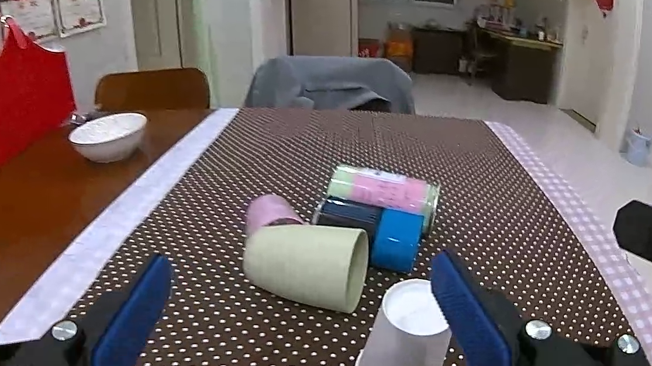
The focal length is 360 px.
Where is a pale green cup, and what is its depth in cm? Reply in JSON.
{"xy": [305, 266], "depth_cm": 29.4}
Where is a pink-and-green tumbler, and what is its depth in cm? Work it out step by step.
Position in the image: (384, 188)
Opposite edges: (332, 173), (434, 210)
Size in pixels = sqrt((434 - 332)^2 + (210 - 173)^2) = 109 px
Actual size ≈ 13.2 cm
Distance from the camera = focal length * actual size / size in pixels = 360 * 13.2 / 109 = 43.6 cm
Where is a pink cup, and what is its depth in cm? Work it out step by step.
Position in the image: (270, 211)
Opposite edges: (246, 218), (291, 207)
Size in pixels = sqrt((291 - 246)^2 + (218 - 207)^2) = 46 px
Actual size ≈ 5.2 cm
Distance from the camera = focal length * actual size / size in pixels = 360 * 5.2 / 46 = 40.7 cm
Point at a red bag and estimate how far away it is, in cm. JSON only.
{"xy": [3, 106], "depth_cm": 65.2}
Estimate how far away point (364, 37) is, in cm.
495.7
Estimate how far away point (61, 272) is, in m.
0.354
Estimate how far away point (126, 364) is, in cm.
7.3
